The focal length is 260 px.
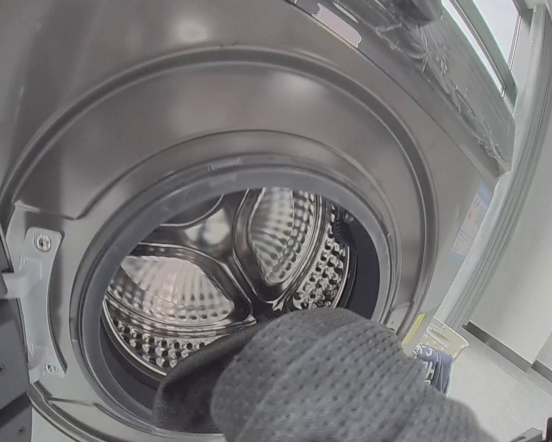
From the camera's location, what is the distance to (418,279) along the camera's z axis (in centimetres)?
30.3

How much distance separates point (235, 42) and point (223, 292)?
1.541 ft

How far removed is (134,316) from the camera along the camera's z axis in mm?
450

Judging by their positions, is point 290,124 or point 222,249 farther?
point 222,249

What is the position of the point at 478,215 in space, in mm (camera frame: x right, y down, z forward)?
(289, -13, 314)

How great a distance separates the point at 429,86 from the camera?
0.201 meters

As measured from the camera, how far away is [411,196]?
0.249m

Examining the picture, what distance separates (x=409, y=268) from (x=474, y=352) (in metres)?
1.841

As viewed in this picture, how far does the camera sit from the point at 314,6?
0.148 metres

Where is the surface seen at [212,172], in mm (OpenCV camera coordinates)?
(-41, -31, 168)

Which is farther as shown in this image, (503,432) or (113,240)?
(503,432)

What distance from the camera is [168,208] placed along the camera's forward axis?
163 millimetres

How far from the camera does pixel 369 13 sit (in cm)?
15.8

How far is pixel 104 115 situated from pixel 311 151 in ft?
0.460

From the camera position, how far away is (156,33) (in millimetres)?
127

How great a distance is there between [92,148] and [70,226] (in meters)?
0.052

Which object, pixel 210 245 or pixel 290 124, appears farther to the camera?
pixel 210 245

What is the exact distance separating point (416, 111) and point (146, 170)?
223 millimetres

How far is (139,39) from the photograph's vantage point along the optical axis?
124 mm

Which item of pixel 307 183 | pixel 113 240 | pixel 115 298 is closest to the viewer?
pixel 113 240

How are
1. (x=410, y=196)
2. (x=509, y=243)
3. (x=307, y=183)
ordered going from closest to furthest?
(x=307, y=183) → (x=410, y=196) → (x=509, y=243)

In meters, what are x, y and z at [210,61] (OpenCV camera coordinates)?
(-0.040, -0.097, 0.145)

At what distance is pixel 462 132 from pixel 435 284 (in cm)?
20.4
